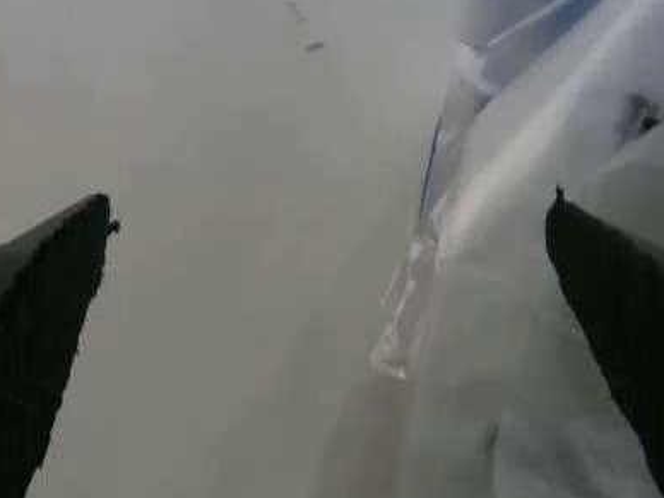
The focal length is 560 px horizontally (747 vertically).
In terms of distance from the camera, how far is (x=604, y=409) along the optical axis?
14.94 inches

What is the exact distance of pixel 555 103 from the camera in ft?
1.071

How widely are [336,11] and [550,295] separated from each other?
0.185 meters

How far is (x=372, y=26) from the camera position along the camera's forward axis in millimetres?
360

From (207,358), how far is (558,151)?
252 mm

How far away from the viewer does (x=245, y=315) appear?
0.395 meters

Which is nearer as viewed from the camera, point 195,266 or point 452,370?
point 452,370

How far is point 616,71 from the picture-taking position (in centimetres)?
33.2

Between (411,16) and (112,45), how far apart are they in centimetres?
19.5

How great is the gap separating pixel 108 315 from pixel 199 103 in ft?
0.433

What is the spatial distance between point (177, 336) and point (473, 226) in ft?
0.694

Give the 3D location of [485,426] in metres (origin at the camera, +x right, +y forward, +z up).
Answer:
(0.091, 0.346, -0.079)

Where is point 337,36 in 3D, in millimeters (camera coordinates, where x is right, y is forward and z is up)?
(4, 359, 104)

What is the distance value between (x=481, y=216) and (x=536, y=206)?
0.111 ft

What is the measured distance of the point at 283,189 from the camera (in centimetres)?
37.7

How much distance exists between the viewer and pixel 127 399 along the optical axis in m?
0.401

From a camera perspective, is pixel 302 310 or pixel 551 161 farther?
pixel 302 310

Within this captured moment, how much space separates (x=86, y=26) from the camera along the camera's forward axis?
0.338 meters

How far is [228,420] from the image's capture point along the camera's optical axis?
1.355 feet

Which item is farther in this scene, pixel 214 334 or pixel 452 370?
pixel 214 334

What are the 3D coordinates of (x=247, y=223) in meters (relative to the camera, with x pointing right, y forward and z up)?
(-0.059, 0.380, 0.014)
